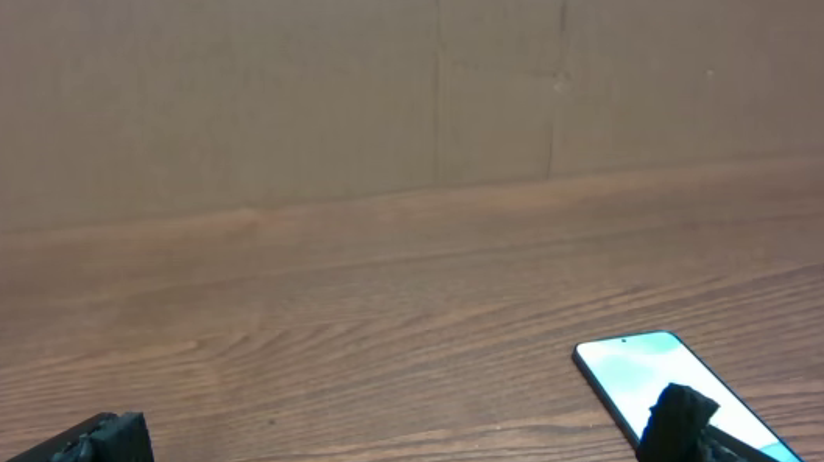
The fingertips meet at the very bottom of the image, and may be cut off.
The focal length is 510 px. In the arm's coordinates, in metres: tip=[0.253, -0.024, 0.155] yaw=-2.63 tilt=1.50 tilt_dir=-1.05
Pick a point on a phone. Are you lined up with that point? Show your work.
Phone: at (640, 372)
Going straight down, the gripper lands: below the image
Gap right in the image ≈ 0.165 m
Gap up in the image ≈ 0.184 m
Image right, in the arm's axes = (cos(yaw), sin(yaw)) = (cos(-2.63), sin(-2.63)) = (-0.872, -0.490)
Image up, in the arm's axes = (-sin(yaw), cos(yaw)) = (0.490, -0.872)
Move = gap right * image right + gap up * image up = 0.165 * (-0.872, -0.490) + 0.184 * (0.490, -0.872) = (-0.054, -0.241) m
New position = tip + move = (0.253, -0.024) + (-0.054, -0.241) = (0.199, -0.265) m
Distance to move = sqrt((-0.054)^2 + (-0.241)^2) = 0.247 m
Lined up (within 0.02 m)? 0.247 >= 0.02, so no
